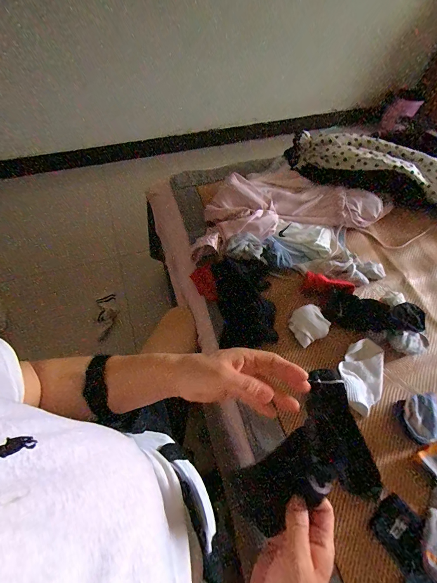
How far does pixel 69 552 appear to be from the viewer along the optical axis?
0.17m

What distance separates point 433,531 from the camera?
1.402ft

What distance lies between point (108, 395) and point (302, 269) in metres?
0.51

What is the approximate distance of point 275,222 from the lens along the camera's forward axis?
703mm

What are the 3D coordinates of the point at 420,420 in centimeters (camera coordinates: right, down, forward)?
(36.8, 23.4, 50.2)

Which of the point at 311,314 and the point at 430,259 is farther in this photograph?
the point at 430,259

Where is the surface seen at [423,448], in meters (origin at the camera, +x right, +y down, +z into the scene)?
(0.369, 0.283, 0.497)

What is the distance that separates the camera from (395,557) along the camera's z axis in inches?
16.95

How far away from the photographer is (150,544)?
22.0 cm

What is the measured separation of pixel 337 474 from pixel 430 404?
8.63 inches

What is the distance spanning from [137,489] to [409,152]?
0.98 meters

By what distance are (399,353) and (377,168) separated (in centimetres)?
50.1

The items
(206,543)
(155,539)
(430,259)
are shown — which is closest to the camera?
(155,539)

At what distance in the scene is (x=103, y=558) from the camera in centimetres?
18.7

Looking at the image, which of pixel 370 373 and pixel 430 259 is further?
pixel 430 259

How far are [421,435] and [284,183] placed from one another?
0.68m

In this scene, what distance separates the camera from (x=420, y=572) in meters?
0.41

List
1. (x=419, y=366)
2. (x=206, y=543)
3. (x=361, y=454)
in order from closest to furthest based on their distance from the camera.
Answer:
(x=206, y=543), (x=361, y=454), (x=419, y=366)

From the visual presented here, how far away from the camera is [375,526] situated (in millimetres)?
451

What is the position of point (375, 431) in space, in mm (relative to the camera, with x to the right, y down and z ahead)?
(298, 266, 523)

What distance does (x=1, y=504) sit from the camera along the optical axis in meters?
0.15

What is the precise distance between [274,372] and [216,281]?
0.39m

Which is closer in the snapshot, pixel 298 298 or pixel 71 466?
pixel 71 466
